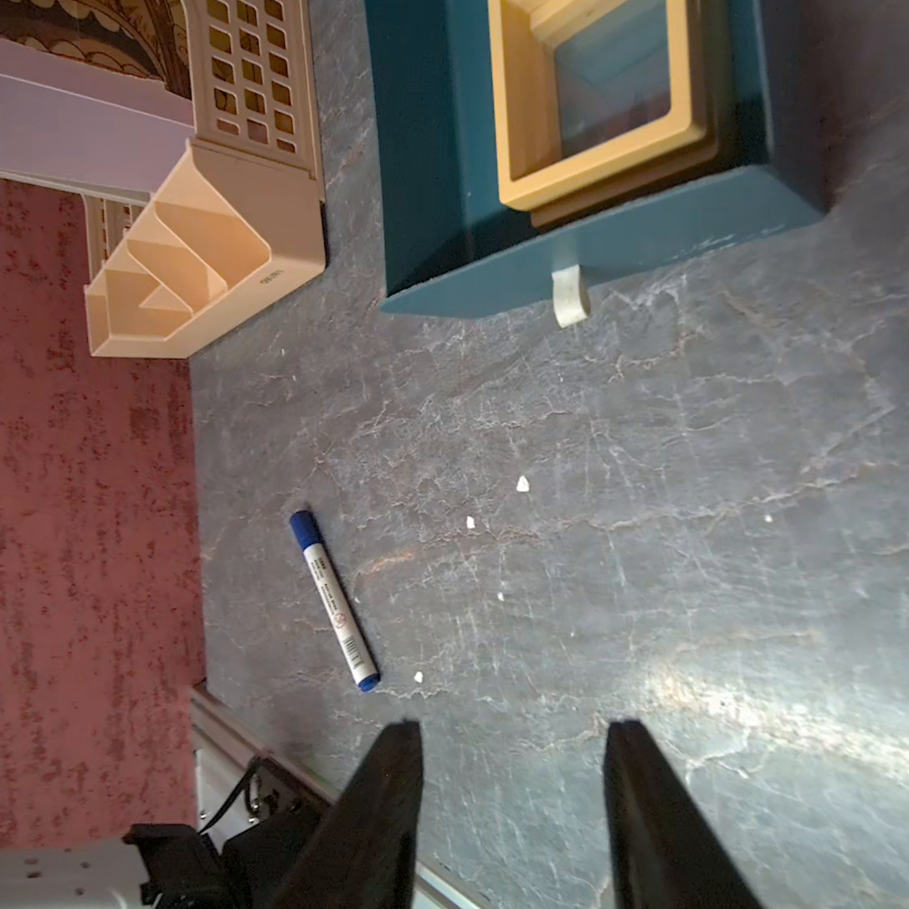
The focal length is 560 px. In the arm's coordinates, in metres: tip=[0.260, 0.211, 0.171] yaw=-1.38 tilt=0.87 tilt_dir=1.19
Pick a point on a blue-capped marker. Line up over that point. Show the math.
Blue-capped marker: at (305, 527)
Where the gripper would land: (810, 572)
Error right in the image ≈ -0.367 m
Error up in the image ≈ -0.032 m (as if seen from straight overhead; perspective puts the point's pixel above the landing spot)
Image right, in the arm's axes = (cos(yaw), sin(yaw)) = (cos(-1.38), sin(-1.38)) = (0.190, -0.982)
Image up, in the arm's axes = (-sin(yaw), cos(yaw)) = (0.982, 0.190)
Move = error right × image right + error up × image up = -0.367 × (0.190, -0.982) + (-0.032) × (0.982, 0.190) = (-0.101, 0.354) m
New position = tip + move = (0.260, 0.211) + (-0.101, 0.354) = (0.159, 0.565) m
Distance to move = √((-0.101)² + 0.354²) = 0.368 m
Lined up before the move (within 0.02 m)? 0.368 ≥ 0.02, so no
